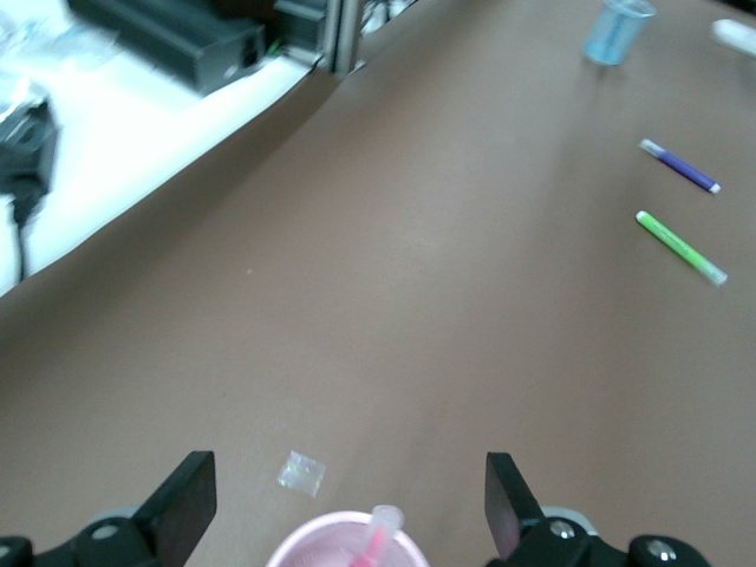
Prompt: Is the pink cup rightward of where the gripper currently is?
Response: no

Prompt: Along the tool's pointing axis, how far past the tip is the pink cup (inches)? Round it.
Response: 3 in

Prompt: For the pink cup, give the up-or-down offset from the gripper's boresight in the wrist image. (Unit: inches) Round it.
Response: down by 3 in

